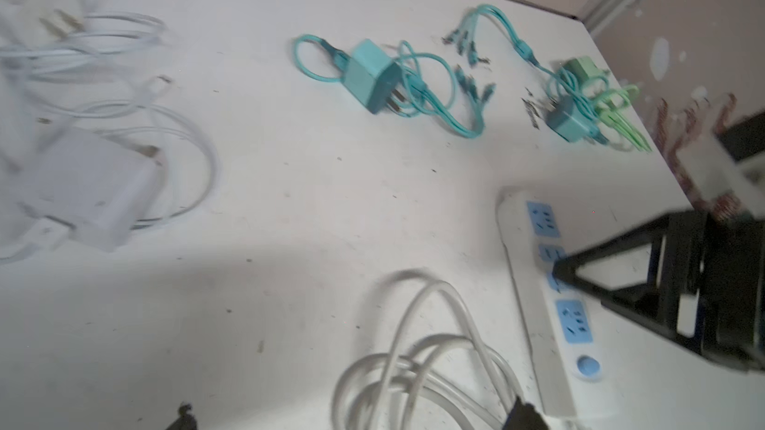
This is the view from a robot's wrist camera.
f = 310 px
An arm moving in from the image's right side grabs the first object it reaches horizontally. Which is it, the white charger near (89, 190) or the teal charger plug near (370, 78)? the teal charger plug
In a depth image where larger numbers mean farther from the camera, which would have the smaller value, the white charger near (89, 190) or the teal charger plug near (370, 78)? the white charger
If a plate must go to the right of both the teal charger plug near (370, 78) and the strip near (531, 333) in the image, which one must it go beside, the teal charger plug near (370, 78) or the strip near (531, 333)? the strip
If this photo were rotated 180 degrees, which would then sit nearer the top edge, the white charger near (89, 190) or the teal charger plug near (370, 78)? the white charger
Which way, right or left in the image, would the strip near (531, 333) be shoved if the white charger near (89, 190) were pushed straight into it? right
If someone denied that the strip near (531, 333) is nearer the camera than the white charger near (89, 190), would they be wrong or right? right
